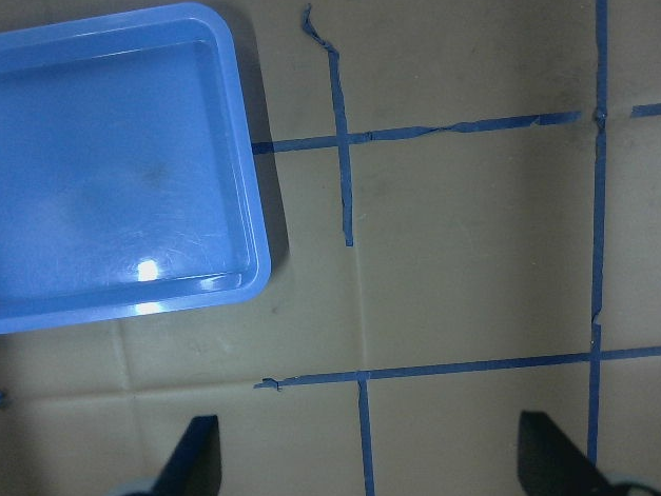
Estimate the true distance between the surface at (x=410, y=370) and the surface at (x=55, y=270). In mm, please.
Approximately 372 millimeters.
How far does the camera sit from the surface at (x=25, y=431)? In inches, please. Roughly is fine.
Approximately 21 inches.
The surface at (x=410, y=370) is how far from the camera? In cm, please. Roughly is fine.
Approximately 50 centimeters.
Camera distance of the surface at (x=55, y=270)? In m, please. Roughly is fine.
Approximately 0.49 meters.
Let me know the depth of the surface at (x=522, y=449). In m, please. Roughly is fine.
Approximately 0.14 meters.
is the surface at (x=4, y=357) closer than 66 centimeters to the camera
Yes.
